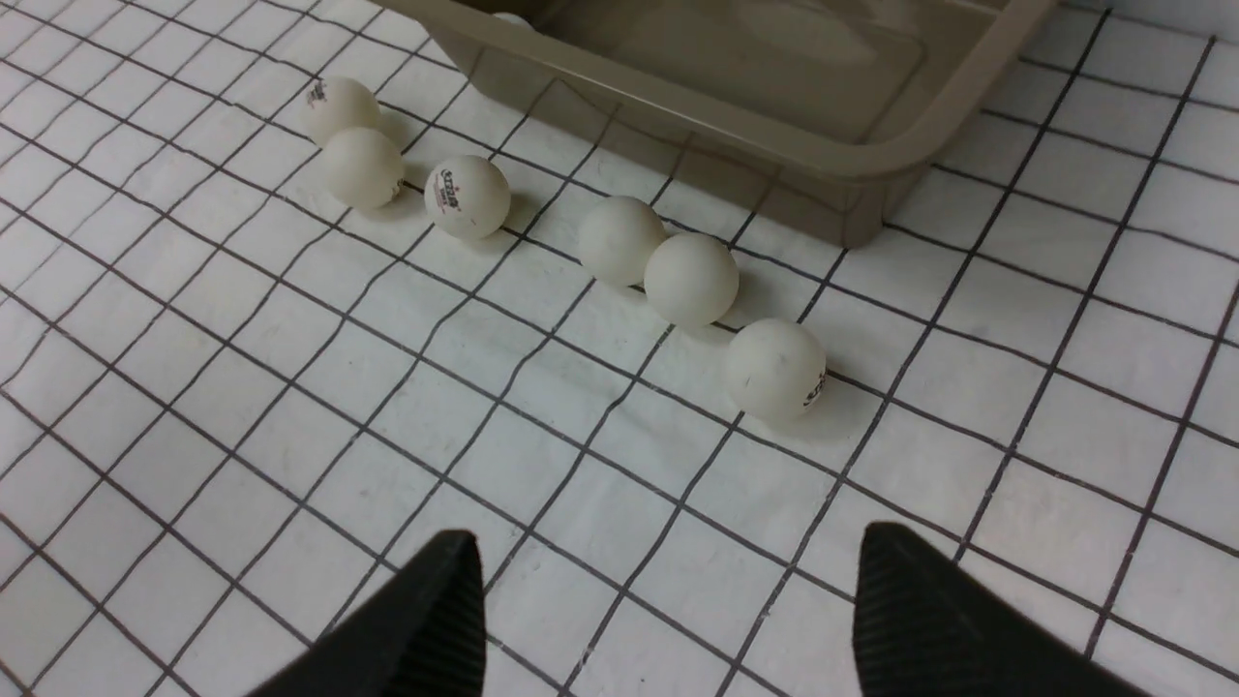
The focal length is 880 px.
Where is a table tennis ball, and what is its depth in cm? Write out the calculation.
Location: (776, 356)
Opposite edges: (751, 415), (797, 323)
Size in the image = √((797 − 751)² + (415 − 323)²) = 103 px
True size ≈ 3.2 cm
Distance = focal length × true size ÷ size in the image = 880 × 3.2 ÷ 103 = 27.3 cm
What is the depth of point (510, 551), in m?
0.294
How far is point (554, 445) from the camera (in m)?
0.304
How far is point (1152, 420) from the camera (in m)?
0.248
